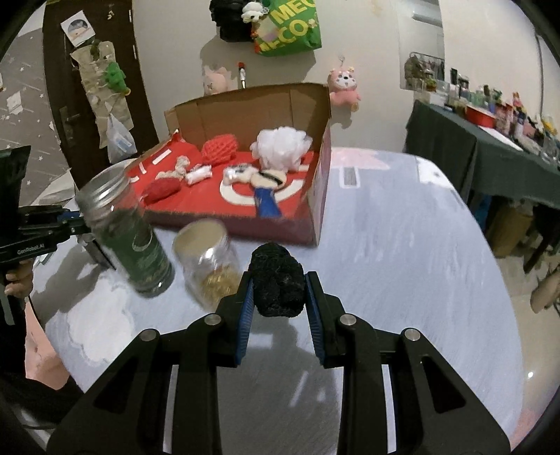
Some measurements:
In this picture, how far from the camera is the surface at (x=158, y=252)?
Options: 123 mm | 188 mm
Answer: 188 mm
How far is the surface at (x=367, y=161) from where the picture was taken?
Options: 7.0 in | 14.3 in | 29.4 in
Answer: 14.3 in
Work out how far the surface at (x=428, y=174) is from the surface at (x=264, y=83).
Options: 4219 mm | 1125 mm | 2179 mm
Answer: 1125 mm
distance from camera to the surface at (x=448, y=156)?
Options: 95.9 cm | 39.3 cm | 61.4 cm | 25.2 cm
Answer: 61.4 cm
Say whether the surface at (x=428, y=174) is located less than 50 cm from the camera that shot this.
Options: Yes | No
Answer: Yes
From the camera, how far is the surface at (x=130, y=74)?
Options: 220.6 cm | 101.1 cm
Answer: 101.1 cm
